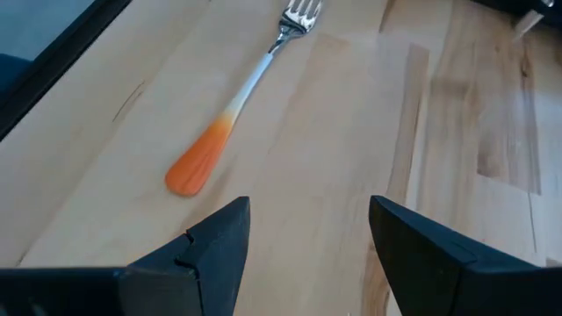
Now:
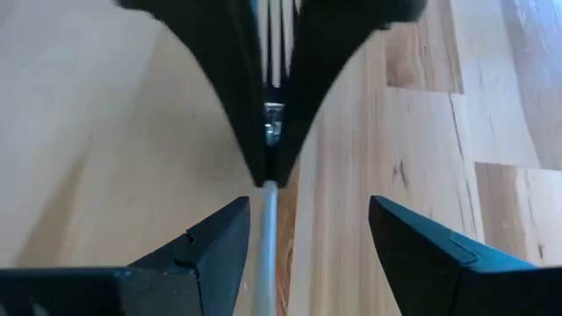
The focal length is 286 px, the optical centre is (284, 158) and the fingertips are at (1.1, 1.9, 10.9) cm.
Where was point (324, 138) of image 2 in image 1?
[422, 208]
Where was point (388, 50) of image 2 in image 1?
[481, 143]
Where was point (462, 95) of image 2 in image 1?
[539, 195]
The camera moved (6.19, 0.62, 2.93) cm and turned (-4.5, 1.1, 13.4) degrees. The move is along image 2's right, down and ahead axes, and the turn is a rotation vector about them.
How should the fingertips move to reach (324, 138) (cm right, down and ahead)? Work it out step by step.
Same point in image 1: (422, 208)
Lens distortion: small
With the camera's turn undone = (422, 208) rotated by (4.5, -1.1, -13.4) degrees = (420, 153)
Parallax in x = 420 - 324 = 96 px
Pixels from centre = 420 - 284 = 136 px
Depth = (focal length * move right - pixels from centre * move ahead) / parallax = (286 * 6.19 - 136 * 2.93) / 96 = (1770.34 - 398.48) / 96 = 1371.86 / 96 = 14.3 cm
Right of the camera = (x - centre x) * depth / focal length = (324 - 284) * 14.3 / 286 = 2.0 cm
Down from the camera = (y - centre y) * depth / focal length = (138 - 158) * 14.3 / 286 = -1.0 cm
Offset = (right, down, depth) - fingertips = (2.0, -1.0, 14.3) - (1.1, 1.9, 10.9) = (0.9, -2.9, 3.4) cm
If I closed now, would that point be between the fingertips? no
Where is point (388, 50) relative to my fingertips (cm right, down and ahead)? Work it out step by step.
Same point in image 1: (481, 143)
Lens distortion: small
With the camera's turn undone = (481, 143) rotated by (4.5, -1.1, -13.4) degrees = (464, 76)
Parallax in x = 464 - 388 = 76 px
Pixels from centre = 464 - 284 = 180 px
Depth = (focal length * move right - pixels from centre * move ahead) / parallax = (286 * 6.19 - 180 * 2.93) / 76 = (1770.34 - 527.4) / 76 = 1242.94 / 76 = 16.4 cm
Right of the camera = (x - centre x) * depth / focal length = (388 - 284) * 16.4 / 286 = 6.0 cm
Down from the camera = (y - centre y) * depth / focal length = (50 - 158) * 16.4 / 286 = -6.2 cm
Offset = (right, down, depth) - fingertips = (6.0, -6.2, 16.4) - (1.1, 1.9, 10.9) = (4.9, -8.1, 5.5) cm
If I closed now, would that point be between the fingertips? no
